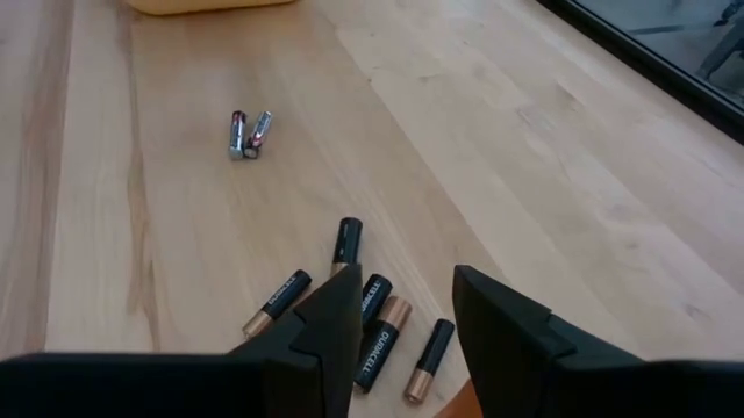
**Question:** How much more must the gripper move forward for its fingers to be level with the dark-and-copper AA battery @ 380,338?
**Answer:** I'd say 0.055 metres.

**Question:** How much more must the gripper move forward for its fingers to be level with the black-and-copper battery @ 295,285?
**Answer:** I'd say 0.076 metres.

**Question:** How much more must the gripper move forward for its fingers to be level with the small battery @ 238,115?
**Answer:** I'd say 0.185 metres.

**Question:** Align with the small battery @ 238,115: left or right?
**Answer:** Left, as far as I can tell.

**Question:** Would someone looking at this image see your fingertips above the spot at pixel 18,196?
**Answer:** No.

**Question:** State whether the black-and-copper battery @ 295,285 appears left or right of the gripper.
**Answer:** It's left for the black-and-copper battery @ 295,285.

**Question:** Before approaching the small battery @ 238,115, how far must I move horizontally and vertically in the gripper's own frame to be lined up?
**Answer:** The in-plane displacement from the gripper axis to the small battery @ 238,115 amounts to 0.109 metres left and 0.026 metres up.

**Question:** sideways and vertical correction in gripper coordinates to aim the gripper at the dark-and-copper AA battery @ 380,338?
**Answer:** The gripper should go 0.008 metres left and 0.066 metres down.

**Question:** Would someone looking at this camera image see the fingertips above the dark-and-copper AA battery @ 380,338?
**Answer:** Yes.

